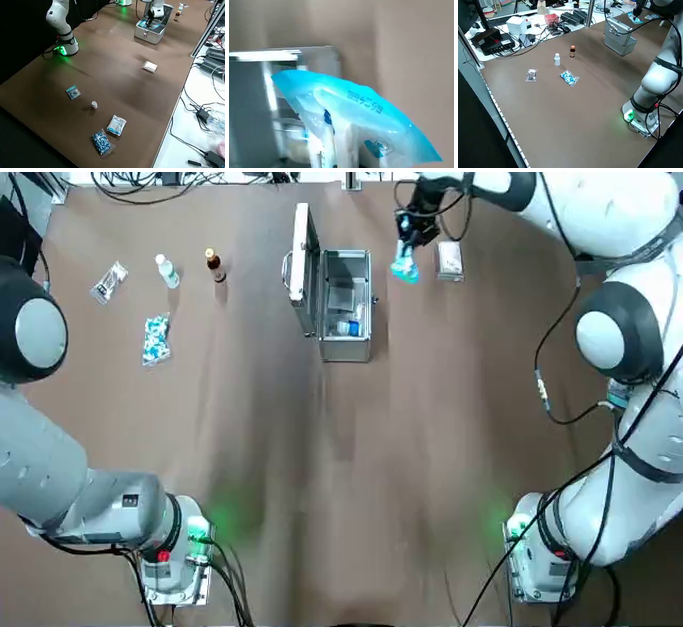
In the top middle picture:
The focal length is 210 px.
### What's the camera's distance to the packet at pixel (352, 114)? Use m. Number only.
0.114

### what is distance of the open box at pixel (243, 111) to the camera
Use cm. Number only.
37.0

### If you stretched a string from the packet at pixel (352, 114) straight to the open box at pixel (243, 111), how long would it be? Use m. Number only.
0.311

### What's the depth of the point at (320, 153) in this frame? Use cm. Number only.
26.8

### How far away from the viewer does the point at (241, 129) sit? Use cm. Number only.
36.6

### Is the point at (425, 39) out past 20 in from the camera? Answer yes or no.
No.

